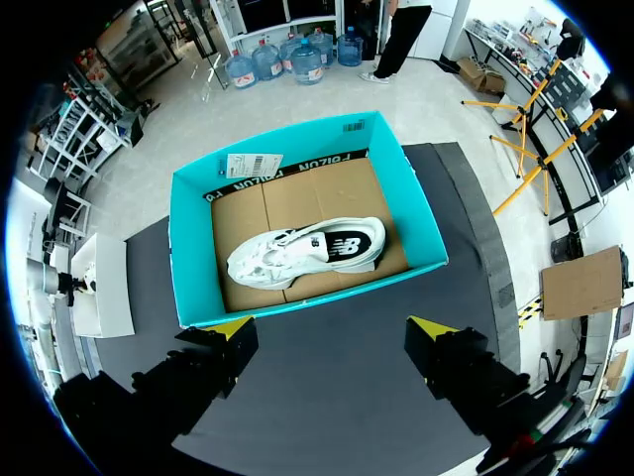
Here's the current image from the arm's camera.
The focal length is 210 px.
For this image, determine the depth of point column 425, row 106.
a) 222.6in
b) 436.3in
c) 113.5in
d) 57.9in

d

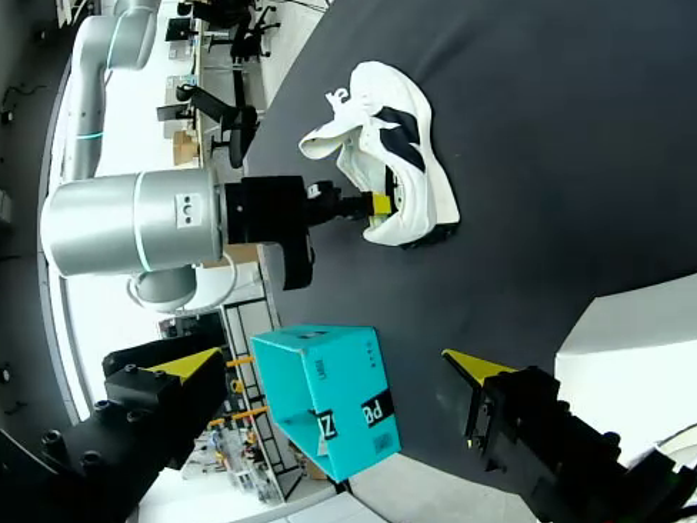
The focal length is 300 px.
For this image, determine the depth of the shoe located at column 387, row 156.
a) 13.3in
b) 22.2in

a

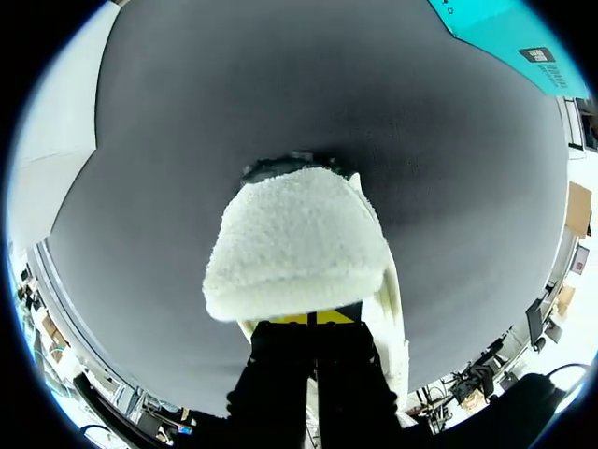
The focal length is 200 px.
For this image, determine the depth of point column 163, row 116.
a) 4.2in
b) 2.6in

a

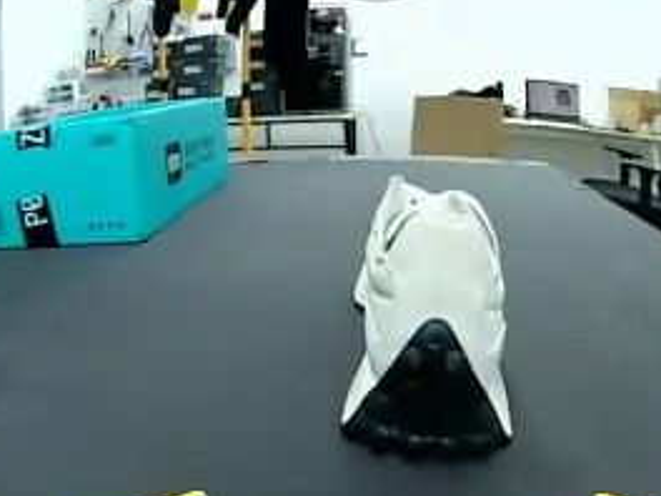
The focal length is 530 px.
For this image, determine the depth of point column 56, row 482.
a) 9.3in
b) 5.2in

a

